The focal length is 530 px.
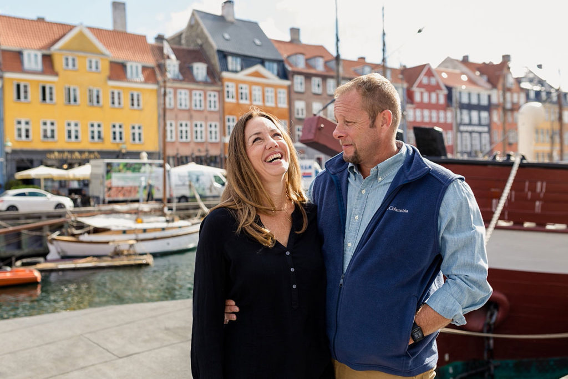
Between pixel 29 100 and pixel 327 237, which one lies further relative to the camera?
pixel 29 100

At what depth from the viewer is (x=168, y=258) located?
1992 centimetres

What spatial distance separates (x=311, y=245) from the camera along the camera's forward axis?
2.24 meters

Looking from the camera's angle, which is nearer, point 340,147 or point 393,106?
point 393,106

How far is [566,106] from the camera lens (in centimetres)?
6141

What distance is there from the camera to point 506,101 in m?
57.2

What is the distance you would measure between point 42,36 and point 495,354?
32.5 meters

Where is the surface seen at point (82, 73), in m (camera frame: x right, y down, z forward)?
(-12.15, -6.99, 31.88)

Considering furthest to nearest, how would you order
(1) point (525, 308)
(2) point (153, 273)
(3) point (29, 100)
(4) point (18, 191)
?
(3) point (29, 100), (4) point (18, 191), (2) point (153, 273), (1) point (525, 308)

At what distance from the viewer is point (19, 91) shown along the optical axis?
98.3 ft

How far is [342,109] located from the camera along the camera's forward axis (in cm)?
228

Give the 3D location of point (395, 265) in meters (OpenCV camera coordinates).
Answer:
(0.44, 0.30, 2.07)

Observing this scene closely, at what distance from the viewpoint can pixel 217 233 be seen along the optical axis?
2055 mm

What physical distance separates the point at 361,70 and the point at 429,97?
318 inches

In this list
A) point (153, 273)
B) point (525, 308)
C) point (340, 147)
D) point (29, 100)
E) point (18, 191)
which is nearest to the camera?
point (340, 147)

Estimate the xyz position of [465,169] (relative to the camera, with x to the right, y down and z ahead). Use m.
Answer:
(2.01, -0.22, 5.86)

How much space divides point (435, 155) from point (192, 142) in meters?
30.6

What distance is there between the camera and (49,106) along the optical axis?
3084 cm

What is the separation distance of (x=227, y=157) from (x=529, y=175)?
4.50 m

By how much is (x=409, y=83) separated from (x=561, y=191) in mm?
45615

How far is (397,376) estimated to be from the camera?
2137 millimetres

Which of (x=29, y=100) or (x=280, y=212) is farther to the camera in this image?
(x=29, y=100)

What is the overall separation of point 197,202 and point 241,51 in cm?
1548
